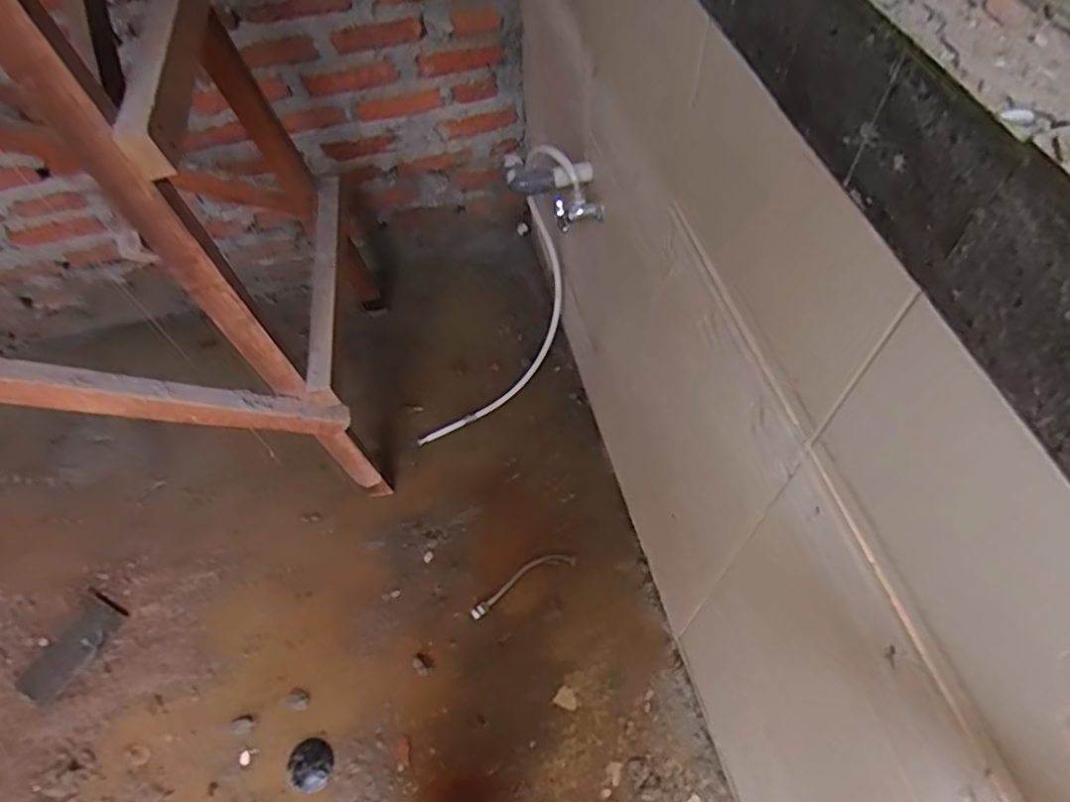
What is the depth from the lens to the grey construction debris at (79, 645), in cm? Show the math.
Edges: (112, 598), (31, 699)
Real span parallel to the image plane ≈ 25.4 cm
Span in the image = √((112 - 31)² + (699 - 598)²) = 129 px
Focal length ≈ 640 px
Depth = focal length × real span / span in the image = 640 × 25.4 / 129 = 126.0 cm
